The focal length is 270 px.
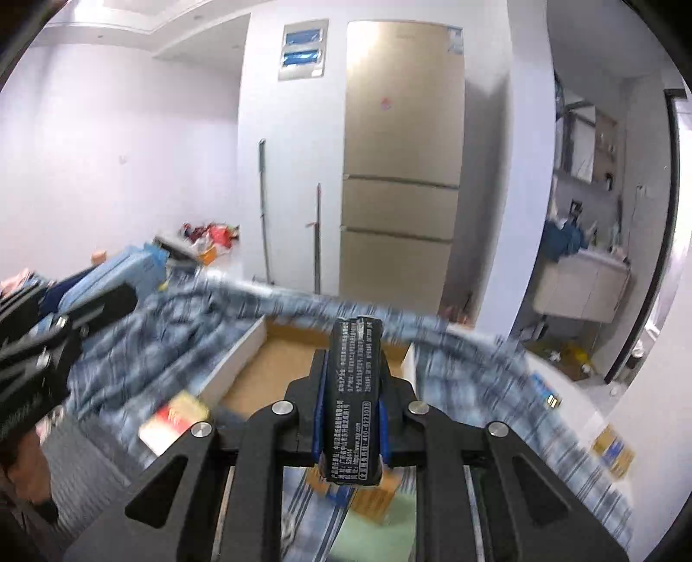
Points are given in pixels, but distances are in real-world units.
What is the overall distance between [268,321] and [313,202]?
1.442 m

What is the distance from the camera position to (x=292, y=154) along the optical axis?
1601 mm

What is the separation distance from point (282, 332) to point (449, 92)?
114.4cm

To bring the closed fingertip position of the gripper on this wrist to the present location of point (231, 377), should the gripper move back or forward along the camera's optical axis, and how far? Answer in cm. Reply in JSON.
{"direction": "forward", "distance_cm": 20.1}

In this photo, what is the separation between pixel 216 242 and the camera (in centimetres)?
284.9

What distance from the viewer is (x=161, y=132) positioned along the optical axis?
1.977 metres

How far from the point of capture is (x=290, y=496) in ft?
0.665

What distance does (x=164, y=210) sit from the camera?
7.885 feet

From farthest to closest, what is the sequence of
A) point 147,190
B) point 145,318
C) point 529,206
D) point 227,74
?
point 227,74 → point 147,190 → point 529,206 → point 145,318

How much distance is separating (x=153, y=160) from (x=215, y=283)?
2.725 meters

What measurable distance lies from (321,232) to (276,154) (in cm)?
69.8

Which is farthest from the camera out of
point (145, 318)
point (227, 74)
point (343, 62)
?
point (227, 74)

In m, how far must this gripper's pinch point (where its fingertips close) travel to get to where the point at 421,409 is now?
0.056

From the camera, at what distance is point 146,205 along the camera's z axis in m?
2.163

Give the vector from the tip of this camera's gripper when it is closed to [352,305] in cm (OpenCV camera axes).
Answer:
(1.4, -0.2, 42.8)

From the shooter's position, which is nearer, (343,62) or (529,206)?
(529,206)

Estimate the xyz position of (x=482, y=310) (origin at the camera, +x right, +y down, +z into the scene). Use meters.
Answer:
(0.749, 0.119, 1.308)

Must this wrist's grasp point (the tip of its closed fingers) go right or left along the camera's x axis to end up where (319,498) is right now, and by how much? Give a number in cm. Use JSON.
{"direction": "left", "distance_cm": 2.6}

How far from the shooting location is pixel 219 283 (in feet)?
1.592

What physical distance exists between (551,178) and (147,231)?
3.460 m

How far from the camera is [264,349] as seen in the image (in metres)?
0.405

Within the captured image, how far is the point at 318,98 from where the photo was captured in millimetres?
1394

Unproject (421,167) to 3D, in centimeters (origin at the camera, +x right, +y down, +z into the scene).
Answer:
(32.8, -52.0, 102.8)

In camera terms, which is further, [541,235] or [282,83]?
[282,83]

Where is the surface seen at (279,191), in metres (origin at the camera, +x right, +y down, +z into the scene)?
(-0.458, -0.678, 1.734)

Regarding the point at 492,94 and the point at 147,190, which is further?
the point at 147,190

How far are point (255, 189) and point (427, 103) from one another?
1327mm
